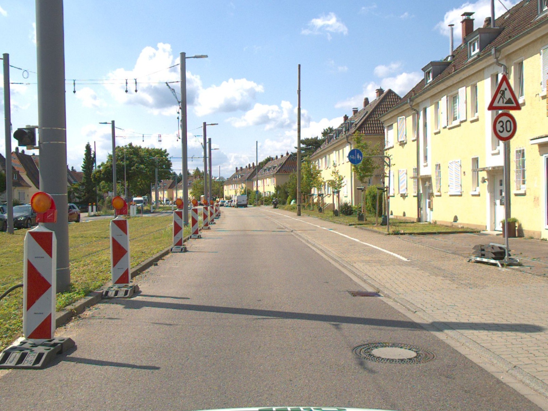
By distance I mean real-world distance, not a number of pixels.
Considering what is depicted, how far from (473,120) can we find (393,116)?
39.0ft

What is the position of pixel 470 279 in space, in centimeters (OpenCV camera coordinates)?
(355, 128, 1002)

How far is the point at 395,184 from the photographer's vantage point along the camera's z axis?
34111 millimetres

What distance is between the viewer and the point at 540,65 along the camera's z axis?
1749cm

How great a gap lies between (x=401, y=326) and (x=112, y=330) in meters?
3.42

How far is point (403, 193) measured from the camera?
32316mm

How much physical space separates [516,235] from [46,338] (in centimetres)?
1704

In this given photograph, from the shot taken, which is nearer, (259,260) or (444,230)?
(259,260)

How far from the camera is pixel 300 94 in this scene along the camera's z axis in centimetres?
4643

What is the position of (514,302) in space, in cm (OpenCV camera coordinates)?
(346, 133, 795)

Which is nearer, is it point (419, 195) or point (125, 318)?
point (125, 318)

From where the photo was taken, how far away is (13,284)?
425 inches

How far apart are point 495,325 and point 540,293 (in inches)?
96.3

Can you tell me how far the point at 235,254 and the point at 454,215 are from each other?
43.5ft

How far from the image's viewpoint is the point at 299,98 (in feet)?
152

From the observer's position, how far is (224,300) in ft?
27.8

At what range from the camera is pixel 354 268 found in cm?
1216

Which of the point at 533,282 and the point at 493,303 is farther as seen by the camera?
the point at 533,282

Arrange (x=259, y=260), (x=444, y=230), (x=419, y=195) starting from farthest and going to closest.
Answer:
(x=419, y=195), (x=444, y=230), (x=259, y=260)

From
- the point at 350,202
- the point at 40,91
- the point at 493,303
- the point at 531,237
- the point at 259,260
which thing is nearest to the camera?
the point at 493,303

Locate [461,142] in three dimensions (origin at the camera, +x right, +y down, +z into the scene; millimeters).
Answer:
(8094, -2572, 23920)

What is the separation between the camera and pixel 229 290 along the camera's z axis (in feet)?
31.2

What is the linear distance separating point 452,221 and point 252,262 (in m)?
14.3
